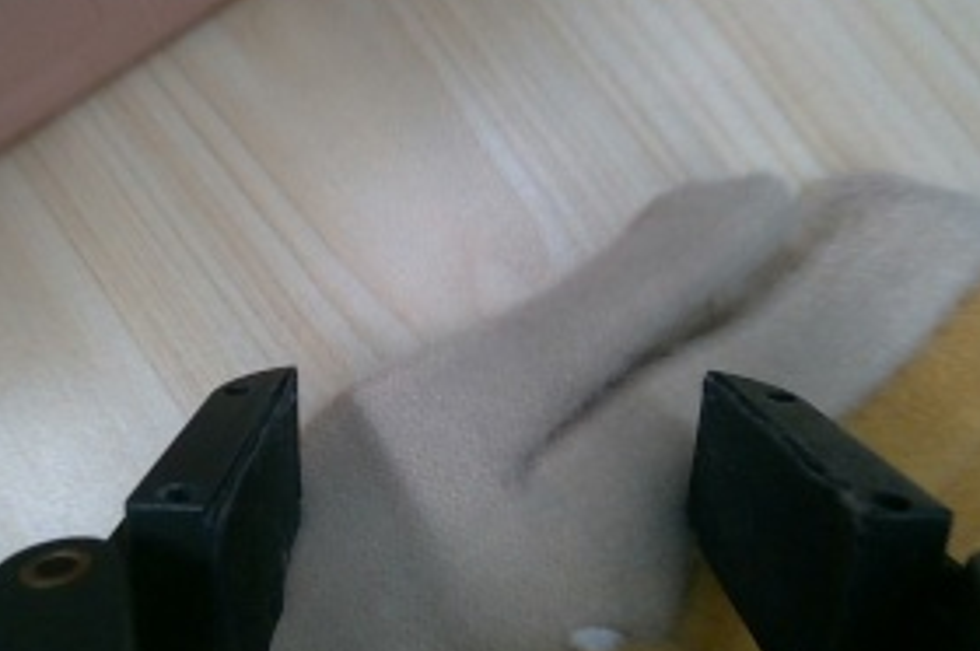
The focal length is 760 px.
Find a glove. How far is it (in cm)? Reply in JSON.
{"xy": [498, 463], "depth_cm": 11.2}
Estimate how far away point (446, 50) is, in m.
0.147
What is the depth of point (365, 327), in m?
0.137
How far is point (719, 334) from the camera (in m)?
0.124
